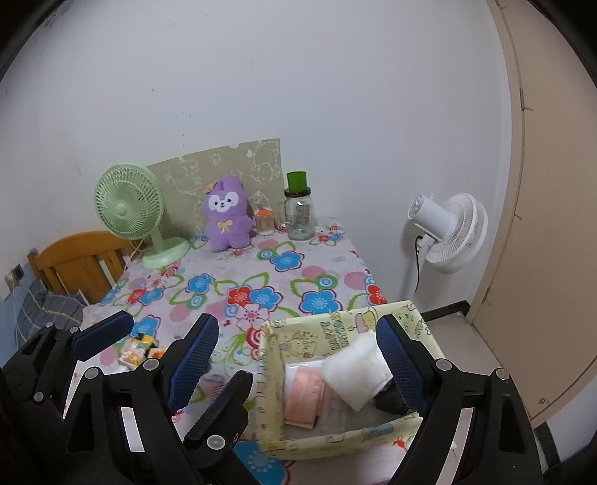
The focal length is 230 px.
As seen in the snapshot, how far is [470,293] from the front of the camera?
109.2 centimetres

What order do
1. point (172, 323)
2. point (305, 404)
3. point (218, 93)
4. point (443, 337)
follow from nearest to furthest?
point (305, 404)
point (172, 323)
point (218, 93)
point (443, 337)

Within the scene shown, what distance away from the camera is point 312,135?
0.642 m

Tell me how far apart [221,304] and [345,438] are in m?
0.368

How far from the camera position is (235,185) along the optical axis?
660mm

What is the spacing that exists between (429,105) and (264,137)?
60.1 centimetres

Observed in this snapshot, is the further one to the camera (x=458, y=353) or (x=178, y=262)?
(x=458, y=353)

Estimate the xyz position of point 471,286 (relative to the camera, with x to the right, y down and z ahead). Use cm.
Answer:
(103.4, 18.0, 106.3)

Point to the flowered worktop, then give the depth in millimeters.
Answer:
[261,269], 551 millimeters

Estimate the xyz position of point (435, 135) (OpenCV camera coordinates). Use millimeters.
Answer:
(510, -444, 650)

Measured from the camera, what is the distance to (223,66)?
0.493m

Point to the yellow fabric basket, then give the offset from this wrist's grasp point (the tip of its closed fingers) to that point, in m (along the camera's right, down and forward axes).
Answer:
(338, 442), offset (0.033, 0.116, 0.010)

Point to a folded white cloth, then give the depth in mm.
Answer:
(355, 373), 231 mm

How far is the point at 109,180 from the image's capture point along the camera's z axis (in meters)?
0.416

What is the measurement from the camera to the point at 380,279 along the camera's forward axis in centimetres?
95.2

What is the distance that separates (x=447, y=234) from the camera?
0.633m

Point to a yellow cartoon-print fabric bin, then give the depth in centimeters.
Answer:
[336,330], 27.9 centimeters

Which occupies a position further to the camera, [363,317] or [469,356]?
[469,356]

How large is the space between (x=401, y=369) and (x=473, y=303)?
1450 mm

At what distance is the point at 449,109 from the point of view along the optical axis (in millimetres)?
591

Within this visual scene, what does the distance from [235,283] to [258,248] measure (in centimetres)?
16.0
